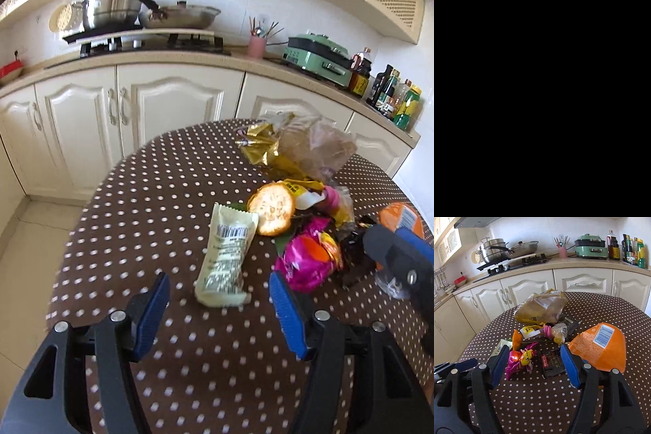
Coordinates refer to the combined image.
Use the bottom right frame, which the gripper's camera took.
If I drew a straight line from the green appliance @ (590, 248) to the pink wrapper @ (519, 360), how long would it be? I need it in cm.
Estimated: 77.6 cm.
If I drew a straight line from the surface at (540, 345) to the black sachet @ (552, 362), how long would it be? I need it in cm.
Estimated: 5.0 cm.
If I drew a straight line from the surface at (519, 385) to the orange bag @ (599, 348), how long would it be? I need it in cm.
Estimated: 13.6 cm.
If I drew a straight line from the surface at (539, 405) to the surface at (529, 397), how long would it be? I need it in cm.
Estimated: 2.2 cm.
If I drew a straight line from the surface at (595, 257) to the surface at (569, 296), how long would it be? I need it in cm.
Estimated: 51.7 cm.
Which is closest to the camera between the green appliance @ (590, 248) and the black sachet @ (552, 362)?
Should be the black sachet.
